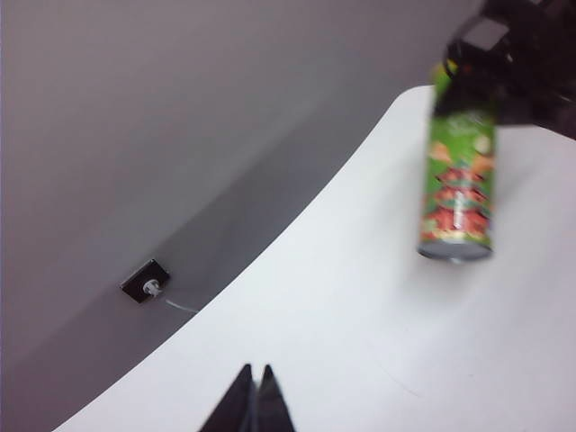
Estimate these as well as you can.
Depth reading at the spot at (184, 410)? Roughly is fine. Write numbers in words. Forty-two centimetres.
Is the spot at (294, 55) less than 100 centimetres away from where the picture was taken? Yes.
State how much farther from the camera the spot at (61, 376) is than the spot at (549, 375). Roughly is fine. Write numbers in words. Forty-nine centimetres.
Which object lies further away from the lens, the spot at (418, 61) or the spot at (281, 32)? The spot at (418, 61).
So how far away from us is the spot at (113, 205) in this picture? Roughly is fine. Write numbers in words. Seventy-three centimetres.
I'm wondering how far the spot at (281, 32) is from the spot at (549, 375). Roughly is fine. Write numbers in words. Seventy centimetres.
